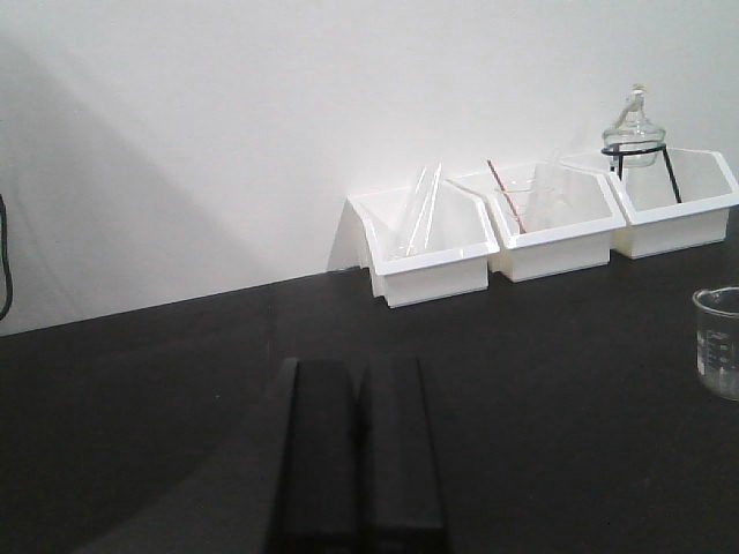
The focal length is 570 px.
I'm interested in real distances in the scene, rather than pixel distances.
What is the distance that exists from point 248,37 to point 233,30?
22 millimetres

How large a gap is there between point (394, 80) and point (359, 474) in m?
0.824

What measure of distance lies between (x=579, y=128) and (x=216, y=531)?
37.46 inches

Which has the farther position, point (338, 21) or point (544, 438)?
point (338, 21)

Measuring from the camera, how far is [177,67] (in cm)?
80.7

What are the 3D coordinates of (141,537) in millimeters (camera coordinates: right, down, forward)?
(-25, 34, 68)

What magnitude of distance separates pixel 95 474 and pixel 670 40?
0.966 m

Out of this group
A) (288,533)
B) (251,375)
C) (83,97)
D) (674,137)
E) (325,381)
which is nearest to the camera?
(288,533)

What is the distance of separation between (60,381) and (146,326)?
15.1cm

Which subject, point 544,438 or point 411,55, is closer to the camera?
point 544,438

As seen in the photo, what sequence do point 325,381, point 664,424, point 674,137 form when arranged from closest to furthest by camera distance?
point 325,381, point 664,424, point 674,137

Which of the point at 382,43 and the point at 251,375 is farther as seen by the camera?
the point at 382,43

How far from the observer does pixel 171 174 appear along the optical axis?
0.841 metres

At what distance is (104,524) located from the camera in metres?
0.414

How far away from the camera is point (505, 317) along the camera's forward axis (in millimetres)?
637

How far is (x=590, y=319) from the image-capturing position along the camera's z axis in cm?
60.0

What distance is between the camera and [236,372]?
2.025ft

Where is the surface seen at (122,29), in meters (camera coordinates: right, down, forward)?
(-0.320, -0.303, 0.785)

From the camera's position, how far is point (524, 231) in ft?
2.737

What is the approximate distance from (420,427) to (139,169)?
32.41 inches

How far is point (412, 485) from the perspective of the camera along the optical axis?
7.9 cm

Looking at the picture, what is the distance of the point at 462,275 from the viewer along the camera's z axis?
71.4cm

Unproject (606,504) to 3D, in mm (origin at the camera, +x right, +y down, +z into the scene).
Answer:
(152, 155, 353)
